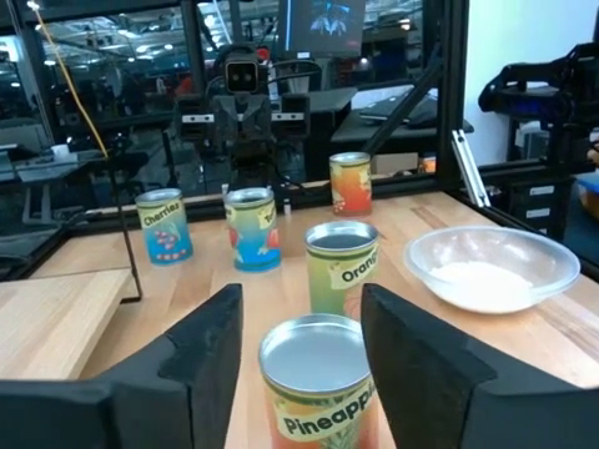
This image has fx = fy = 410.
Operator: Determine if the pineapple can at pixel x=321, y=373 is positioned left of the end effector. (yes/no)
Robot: No.
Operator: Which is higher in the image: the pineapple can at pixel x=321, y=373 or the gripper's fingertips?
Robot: The gripper's fingertips.
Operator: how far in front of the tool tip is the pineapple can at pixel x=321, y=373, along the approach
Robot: 72 mm.
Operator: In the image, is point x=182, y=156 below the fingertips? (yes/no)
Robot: No.
